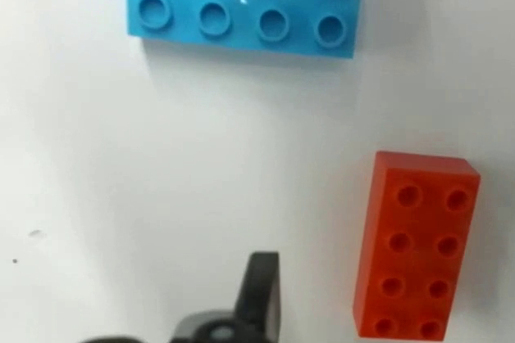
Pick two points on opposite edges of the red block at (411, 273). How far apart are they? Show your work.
Real span ≈ 6.8 cm
Opposite edges: (401, 340), (429, 155)
Span in the image = √((429 − 401)² + (340 − 155)²) = 187 px
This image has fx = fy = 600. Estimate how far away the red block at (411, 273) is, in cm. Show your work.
Depth = focal length × real span ÷ span in the image = 600 × 6.8 ÷ 187 = 21.8 cm
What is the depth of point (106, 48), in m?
0.195
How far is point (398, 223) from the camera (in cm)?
20.4
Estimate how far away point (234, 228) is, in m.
0.221
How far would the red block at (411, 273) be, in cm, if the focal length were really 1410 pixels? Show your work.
Depth = focal length × real span ÷ span in the image = 1410 × 6.8 ÷ 187 = 51.3 cm
